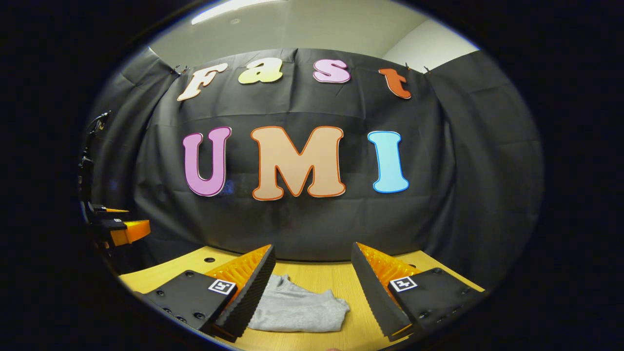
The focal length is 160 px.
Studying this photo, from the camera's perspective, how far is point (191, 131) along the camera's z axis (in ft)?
1.704

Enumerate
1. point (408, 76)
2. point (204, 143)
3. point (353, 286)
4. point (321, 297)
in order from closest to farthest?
point (321, 297) < point (353, 286) < point (204, 143) < point (408, 76)

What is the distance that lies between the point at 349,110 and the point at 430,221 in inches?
27.93

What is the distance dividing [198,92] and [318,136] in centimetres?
67.0

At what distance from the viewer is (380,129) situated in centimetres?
63.7

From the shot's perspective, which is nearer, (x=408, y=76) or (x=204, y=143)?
(x=204, y=143)

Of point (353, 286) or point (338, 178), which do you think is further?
point (338, 178)

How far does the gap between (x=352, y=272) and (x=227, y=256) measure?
0.560m

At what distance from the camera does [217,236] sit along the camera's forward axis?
569 mm

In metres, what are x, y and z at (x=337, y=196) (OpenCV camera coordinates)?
(0.095, 0.072, 0.587)

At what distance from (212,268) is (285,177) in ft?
1.771

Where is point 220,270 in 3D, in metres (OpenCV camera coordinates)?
(-0.061, 0.068, 0.074)

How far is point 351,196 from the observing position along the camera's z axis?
0.588m

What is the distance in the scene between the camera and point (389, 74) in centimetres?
70.2

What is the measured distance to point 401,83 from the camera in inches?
27.41

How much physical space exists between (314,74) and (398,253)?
3.531 feet

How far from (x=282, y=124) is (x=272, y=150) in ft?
0.444

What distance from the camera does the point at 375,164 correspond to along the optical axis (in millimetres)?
612

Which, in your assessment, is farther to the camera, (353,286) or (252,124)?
(252,124)

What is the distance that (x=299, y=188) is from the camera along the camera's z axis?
58.1cm

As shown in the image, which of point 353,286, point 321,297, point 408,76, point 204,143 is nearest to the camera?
point 321,297

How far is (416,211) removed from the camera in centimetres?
57.6

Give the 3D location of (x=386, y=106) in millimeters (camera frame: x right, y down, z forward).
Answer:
(378, -425, 656)
